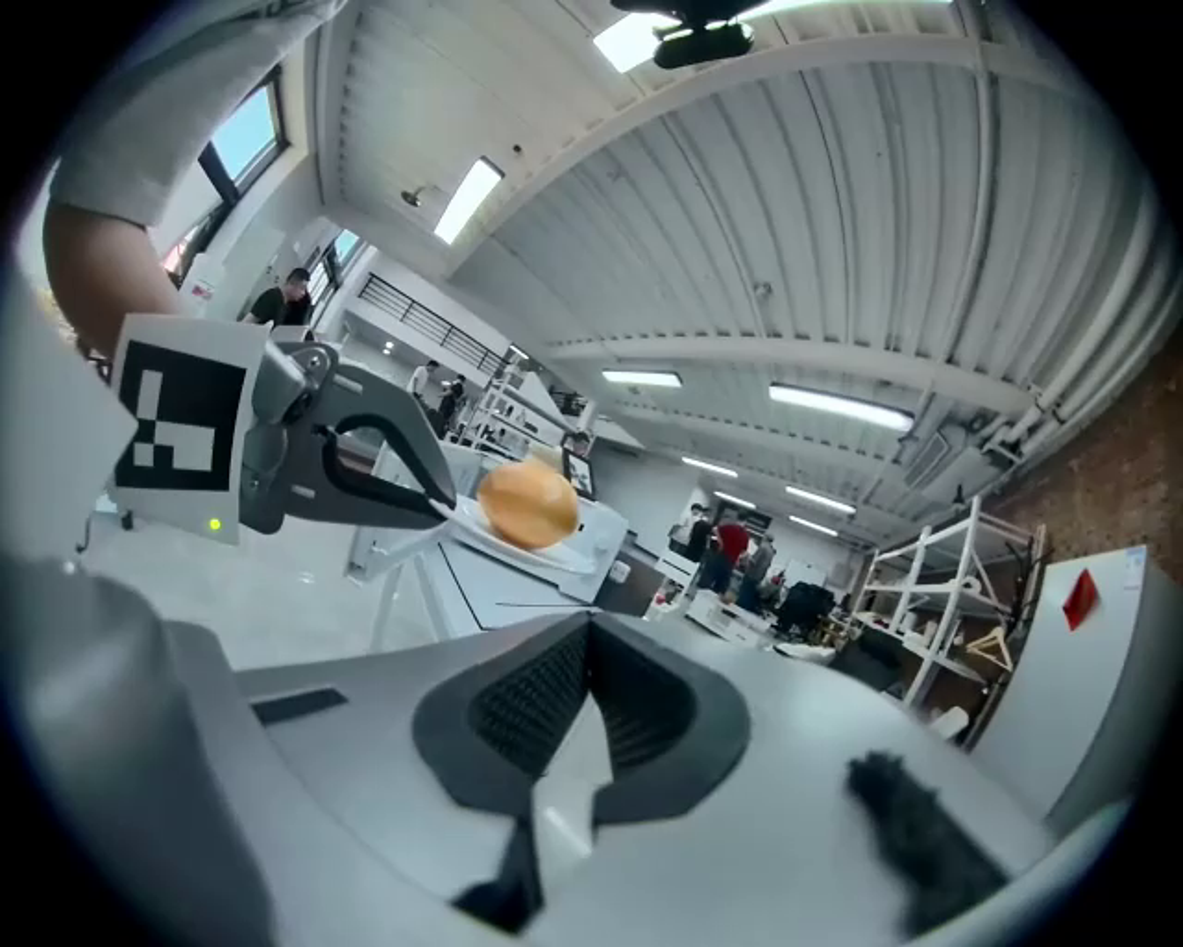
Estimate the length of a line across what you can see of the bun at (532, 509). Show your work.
Physical size ≈ 7.1 cm
Opposite edges: (503, 464), (555, 545)
Size in pixels = √((555 − 503)² + (545 − 464)²) = 96 px
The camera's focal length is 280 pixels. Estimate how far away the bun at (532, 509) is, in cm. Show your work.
Distance = focal length × physical size ÷ size in pixels = 280 × 7.1 ÷ 96 = 20.7 cm
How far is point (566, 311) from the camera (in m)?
3.027
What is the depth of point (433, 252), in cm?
250.0
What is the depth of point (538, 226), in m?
1.843
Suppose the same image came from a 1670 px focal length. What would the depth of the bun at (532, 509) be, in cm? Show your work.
Distance = focal length × physical size ÷ size in pixels = 1670 × 7.1 ÷ 96 = 123.5 cm
